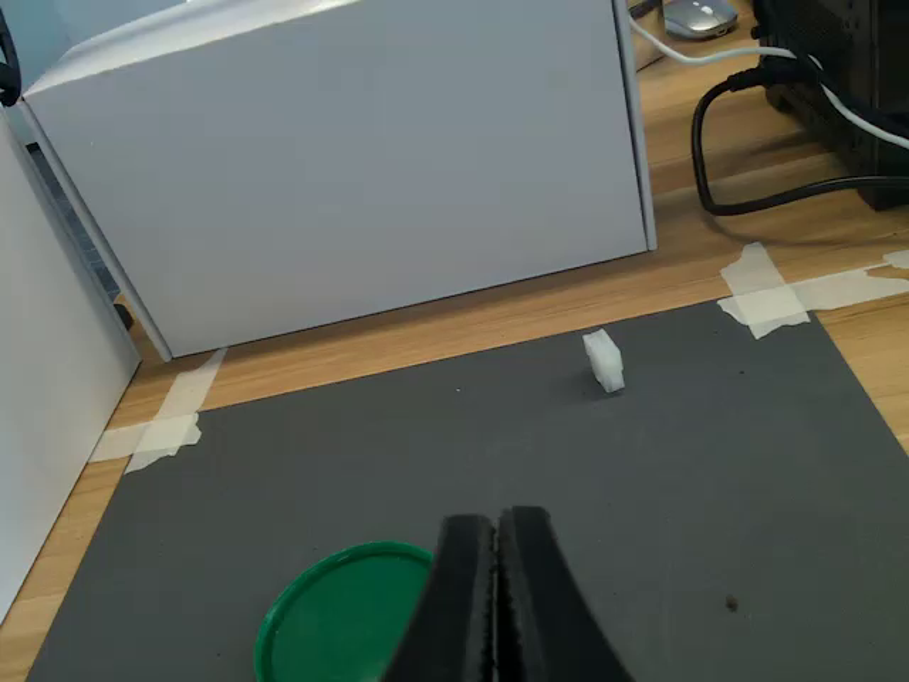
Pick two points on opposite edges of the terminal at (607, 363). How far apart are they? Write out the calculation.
Real size: about 3.3 cm
Opposite edges: (594, 331), (618, 389)
Size in the image = sqrt((618 - 594)^2 + (389 - 331)^2) = 63 px
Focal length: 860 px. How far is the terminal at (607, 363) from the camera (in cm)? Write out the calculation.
Depth = focal length * real size / size in the image = 860 * 3.3 / 63 = 45.0 cm
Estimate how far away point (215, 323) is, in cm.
59.5
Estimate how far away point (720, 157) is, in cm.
65.3
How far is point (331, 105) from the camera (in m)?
0.51
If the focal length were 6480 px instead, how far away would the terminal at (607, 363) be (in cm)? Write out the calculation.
Depth = focal length * real size / size in the image = 6480 * 3.3 / 63 = 339.4 cm
